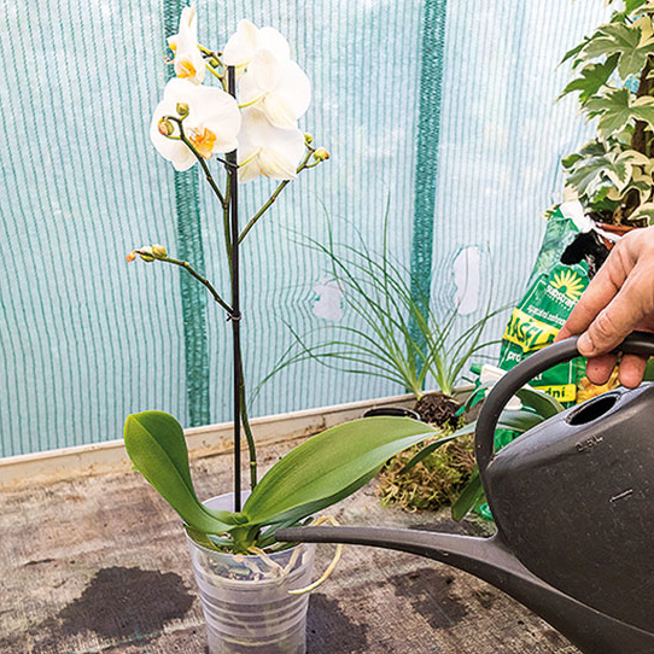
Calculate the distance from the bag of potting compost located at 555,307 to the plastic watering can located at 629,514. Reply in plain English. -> The straight-line distance between the bag of potting compost located at 555,307 and the plastic watering can located at 629,514 is 55 cm.
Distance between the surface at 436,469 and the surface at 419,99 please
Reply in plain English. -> In the real scene, the surface at 436,469 and the surface at 419,99 are separated by 62 cm, point to point.
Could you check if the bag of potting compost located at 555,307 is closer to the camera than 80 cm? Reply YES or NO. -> NO
